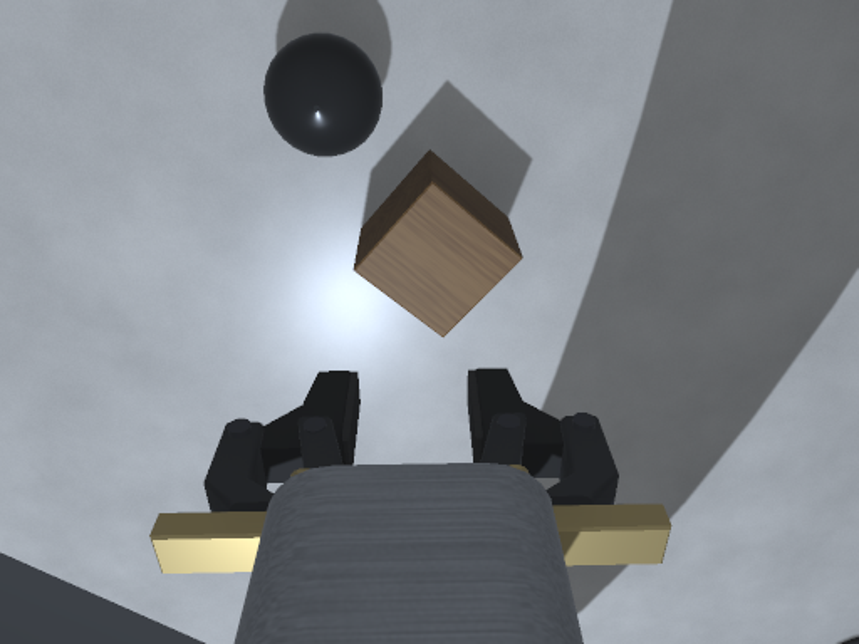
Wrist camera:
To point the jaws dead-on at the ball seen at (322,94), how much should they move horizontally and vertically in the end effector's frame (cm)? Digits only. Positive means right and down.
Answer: [-2.8, -4.6]
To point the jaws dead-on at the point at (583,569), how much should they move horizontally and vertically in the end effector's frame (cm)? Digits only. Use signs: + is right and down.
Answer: [9.0, 21.4]
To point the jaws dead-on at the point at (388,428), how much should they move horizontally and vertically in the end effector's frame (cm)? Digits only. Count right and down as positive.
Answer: [-1.4, 11.5]
